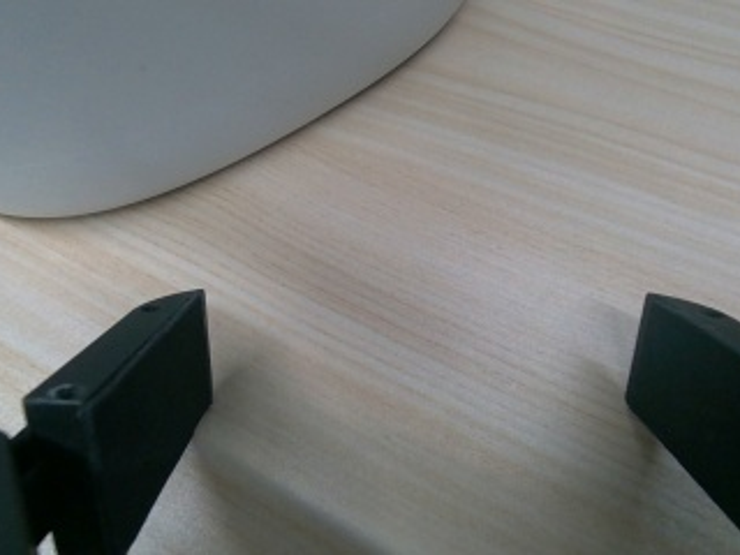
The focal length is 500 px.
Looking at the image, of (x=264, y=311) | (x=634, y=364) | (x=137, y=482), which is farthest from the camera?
(x=264, y=311)

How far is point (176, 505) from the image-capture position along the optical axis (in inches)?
3.57

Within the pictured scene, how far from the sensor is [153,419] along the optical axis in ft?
0.224

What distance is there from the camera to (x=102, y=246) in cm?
11.7

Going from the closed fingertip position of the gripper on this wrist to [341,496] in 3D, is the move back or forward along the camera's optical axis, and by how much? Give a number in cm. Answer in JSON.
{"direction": "back", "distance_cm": 2.1}

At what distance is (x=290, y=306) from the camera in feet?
0.360

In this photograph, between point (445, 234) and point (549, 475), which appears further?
point (445, 234)

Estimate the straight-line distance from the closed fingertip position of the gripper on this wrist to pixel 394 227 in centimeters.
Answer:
2.0

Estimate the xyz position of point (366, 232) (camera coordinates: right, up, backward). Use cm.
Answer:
(-0.1, 1.1, -11.9)

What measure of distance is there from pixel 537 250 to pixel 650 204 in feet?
0.108

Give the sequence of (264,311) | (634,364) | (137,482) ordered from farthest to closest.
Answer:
(264,311) > (634,364) > (137,482)

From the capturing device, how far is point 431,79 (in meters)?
0.144

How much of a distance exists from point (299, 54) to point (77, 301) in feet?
0.245

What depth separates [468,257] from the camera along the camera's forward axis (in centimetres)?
11.5

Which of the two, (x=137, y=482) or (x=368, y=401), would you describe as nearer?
(x=137, y=482)

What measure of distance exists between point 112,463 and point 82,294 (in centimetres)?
6.4

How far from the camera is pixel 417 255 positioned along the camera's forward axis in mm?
116

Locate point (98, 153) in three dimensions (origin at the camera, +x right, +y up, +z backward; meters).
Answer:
(-0.057, 0.026, -0.104)

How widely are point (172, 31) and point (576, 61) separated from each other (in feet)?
0.373

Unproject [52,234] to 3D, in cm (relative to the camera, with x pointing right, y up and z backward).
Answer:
(-7.6, 1.0, -11.9)

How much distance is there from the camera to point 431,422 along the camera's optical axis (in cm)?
9.8

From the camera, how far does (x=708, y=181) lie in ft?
0.413

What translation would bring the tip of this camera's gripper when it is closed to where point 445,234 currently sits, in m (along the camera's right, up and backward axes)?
(0.009, 0.016, -0.006)

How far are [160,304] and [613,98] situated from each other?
0.131 m

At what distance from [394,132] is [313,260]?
0.144 ft

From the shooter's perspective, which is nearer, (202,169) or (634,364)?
(634,364)

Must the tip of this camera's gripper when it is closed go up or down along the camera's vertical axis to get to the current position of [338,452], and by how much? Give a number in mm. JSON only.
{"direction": "down", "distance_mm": 27}
